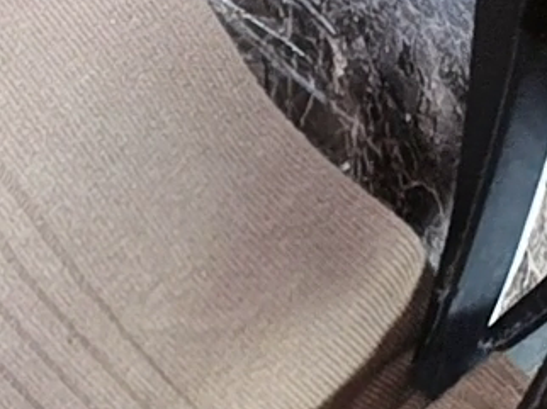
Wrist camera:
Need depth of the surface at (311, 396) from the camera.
3.8 in

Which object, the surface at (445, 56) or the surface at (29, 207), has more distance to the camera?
the surface at (445, 56)

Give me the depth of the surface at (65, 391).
3.2 in

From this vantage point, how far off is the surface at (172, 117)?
3.7 in

